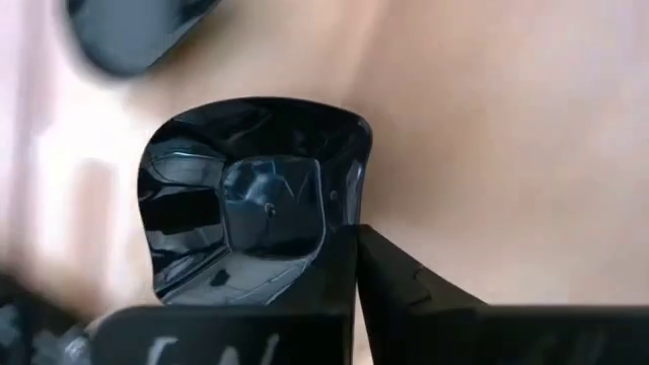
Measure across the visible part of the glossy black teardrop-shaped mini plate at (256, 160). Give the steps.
Real span ≈ 8.4 cm
Edge pixels: (140, 201), (359, 201)
Apparent span = 359 − 140 = 219 px
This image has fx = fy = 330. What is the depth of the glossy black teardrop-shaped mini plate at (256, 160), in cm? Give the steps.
Distance from the camera = focal length × real span / apparent span = 330 × 8.4 / 219 = 12.7 cm
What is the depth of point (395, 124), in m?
0.113
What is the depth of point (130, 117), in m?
0.145
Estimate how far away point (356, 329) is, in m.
0.138
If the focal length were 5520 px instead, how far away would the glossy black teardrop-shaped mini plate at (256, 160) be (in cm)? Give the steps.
Distance from the camera = focal length × real span / apparent span = 5520 × 8.4 / 219 = 211.7 cm
